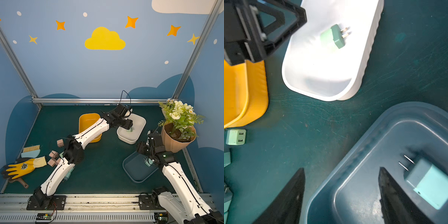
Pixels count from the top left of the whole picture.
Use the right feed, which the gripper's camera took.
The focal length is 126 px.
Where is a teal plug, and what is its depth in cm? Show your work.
Position in the image: (431, 186)
Opposite edges: (414, 191), (435, 166)
Apparent size = √((435 − 414)² + (191 − 166)²) = 33 px
Physical size ≈ 4.1 cm
Depth = focal length × physical size ÷ apparent size = 126 × 4.1 ÷ 33 = 15.7 cm
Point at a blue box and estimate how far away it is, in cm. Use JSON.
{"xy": [372, 179], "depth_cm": 21.7}
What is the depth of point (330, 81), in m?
0.285
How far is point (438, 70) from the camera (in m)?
0.205
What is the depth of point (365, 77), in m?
0.252
